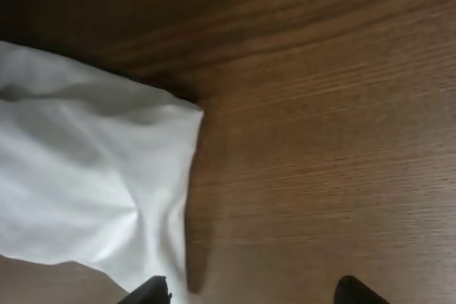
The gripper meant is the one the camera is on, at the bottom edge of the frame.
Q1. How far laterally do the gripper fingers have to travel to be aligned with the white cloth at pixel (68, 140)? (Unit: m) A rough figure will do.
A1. left: 0.12 m

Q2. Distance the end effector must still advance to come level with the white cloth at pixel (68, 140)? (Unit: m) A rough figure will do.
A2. 0.12 m

